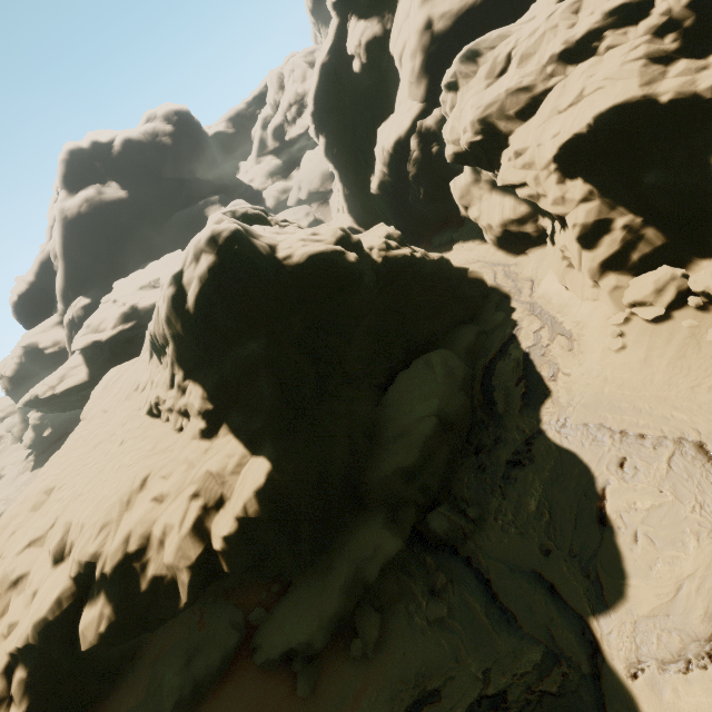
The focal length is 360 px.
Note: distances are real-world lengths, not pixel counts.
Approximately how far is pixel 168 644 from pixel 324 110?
44.4 meters

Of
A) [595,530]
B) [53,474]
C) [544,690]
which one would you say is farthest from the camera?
[53,474]

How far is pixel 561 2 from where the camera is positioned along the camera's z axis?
15.0 metres

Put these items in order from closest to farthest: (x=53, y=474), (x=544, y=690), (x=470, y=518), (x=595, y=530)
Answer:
(x=544, y=690), (x=595, y=530), (x=470, y=518), (x=53, y=474)

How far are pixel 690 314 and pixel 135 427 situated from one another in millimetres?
20768

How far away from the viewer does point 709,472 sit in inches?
343

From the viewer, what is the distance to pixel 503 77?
55.3ft

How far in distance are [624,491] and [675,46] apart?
49.2 ft

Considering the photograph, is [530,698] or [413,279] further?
[413,279]

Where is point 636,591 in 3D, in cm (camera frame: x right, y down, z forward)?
(617, 517, 782)

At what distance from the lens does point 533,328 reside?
1655 cm

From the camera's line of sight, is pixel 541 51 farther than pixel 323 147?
No

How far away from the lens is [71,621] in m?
11.4

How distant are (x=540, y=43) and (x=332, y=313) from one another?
15.1 meters

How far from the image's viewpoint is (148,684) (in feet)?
37.9

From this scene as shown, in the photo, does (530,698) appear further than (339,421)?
No

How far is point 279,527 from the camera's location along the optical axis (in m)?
10.1

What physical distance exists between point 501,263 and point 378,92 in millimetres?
22772

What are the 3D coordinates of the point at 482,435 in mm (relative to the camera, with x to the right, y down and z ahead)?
(4697, 2959, 13242)

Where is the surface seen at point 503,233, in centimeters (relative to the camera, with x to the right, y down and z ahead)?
(976, -814, 2358)

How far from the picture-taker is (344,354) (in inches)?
576

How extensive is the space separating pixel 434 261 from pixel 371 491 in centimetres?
1236

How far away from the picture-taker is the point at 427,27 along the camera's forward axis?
82.0 feet
